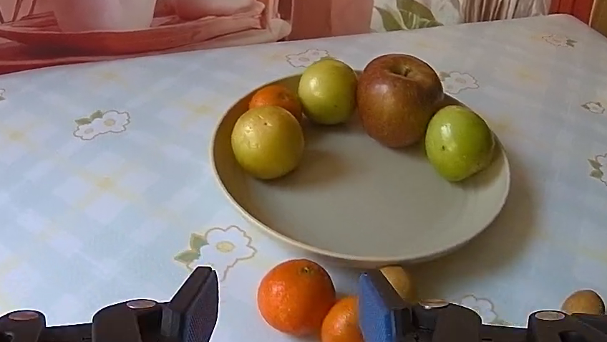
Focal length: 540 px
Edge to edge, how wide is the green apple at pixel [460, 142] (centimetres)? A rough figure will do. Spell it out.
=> four centimetres
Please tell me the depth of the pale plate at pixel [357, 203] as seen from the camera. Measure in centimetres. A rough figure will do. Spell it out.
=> thirty-four centimetres
